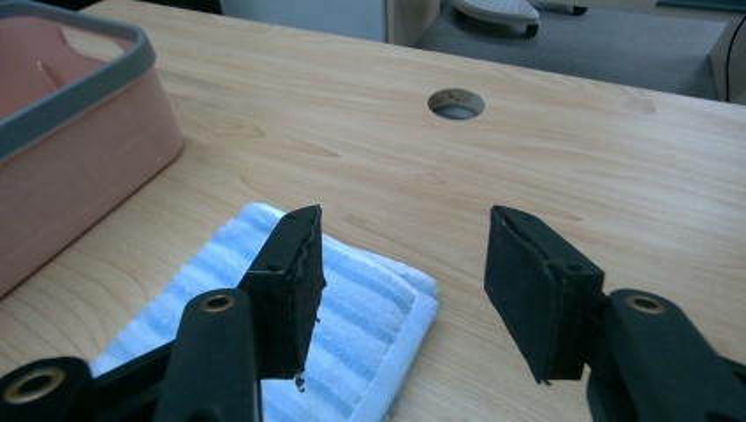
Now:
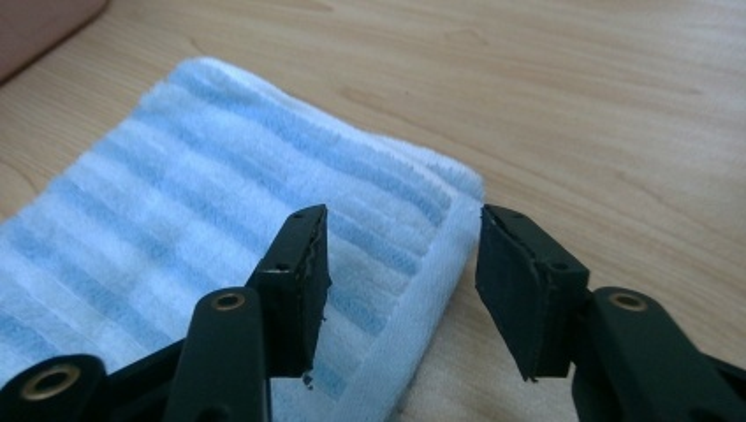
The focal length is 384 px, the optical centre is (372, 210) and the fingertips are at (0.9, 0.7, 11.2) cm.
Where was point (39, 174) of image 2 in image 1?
[144, 277]
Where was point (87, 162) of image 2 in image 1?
[187, 272]
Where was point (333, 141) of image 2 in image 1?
[343, 259]
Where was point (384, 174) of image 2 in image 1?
[374, 282]
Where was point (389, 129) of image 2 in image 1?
[378, 245]
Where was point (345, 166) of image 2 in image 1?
[350, 275]
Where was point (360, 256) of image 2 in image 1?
[360, 332]
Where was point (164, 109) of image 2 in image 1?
[235, 237]
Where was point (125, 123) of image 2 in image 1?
[209, 245]
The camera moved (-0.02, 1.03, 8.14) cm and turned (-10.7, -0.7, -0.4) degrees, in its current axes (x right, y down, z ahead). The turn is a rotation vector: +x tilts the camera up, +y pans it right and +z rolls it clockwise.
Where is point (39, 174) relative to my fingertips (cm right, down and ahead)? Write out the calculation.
In image 1: (144, 277)
Lens distortion: small
Corrected for the turn = (144, 277) rotated by (10.7, 0.7, 0.4) degrees = (153, 203)
Parallax in x = 153 − 39 = 114 px
Pixels from centre = 153 − 372 = -219 px
Depth = (focal length × move right − pixels from centre × move ahead) / parallax = (384 × (-0.02) − (-219) × 8.14) / 114 = (-7.68 − (-1782.66)) / 114 = 1774.98 / 114 = 15.6 cm
Right of the camera ≈ -13.7 cm
Down from the camera ≈ -1.5 cm
Offset = (right, down, depth) − fingertips = (-13.7, -1.5, 15.6) − (0.9, 0.7, 11.2) = (-14.6, -2.2, 4.4) cm
Between the fingers? no
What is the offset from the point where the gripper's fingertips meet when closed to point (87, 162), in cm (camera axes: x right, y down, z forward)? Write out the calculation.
In image 1: (187, 272)
Lens distortion: small
Corrected for the turn = (187, 272) rotated by (10.7, 0.7, 0.4) degrees = (195, 198)
Parallax in x = 195 − 87 = 108 px
Pixels from centre = 195 − 372 = -177 px
Depth = (focal length × move right − pixels from centre × move ahead) / parallax = (384 × (-0.02) − (-177) × 8.14) / 108 = (-7.68 − (-1440.78)) / 108 = 1433.1 / 108 = 13.3 cm
Right of the camera = (x − centre x) × depth / focal length = (87 − 372) × 13.3 / 384 = -9.9 cm
Down from the camera = (y − centre y) × depth / focal length = (162 − 210) × 13.3 / 384 = -1.7 cm
Offset = (right, down, depth) − fingertips = (-9.9, -1.7, 13.3) − (0.9, 0.7, 11.2) = (-10.8, -2.4, 2.1) cm
Between the fingers? no
